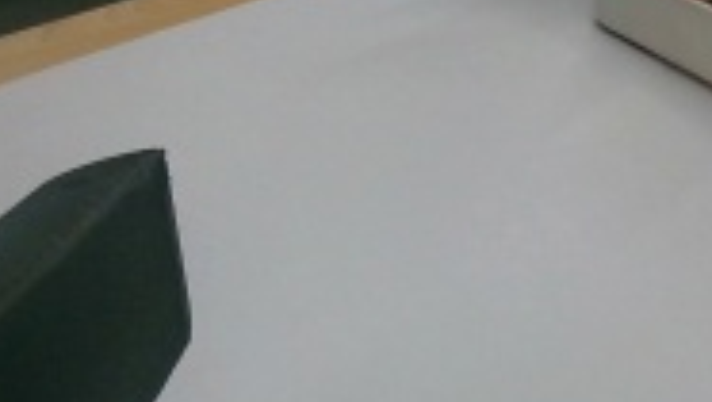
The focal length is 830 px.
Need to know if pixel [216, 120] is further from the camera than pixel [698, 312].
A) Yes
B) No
A

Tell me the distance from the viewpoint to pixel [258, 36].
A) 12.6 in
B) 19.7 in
B

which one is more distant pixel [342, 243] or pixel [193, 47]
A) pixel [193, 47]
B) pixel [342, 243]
A

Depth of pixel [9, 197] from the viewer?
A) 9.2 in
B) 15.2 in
B

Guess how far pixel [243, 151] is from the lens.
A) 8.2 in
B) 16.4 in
B

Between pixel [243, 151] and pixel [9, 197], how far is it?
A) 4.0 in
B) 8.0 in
A

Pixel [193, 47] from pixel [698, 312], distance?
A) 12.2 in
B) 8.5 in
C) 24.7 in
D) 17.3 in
A

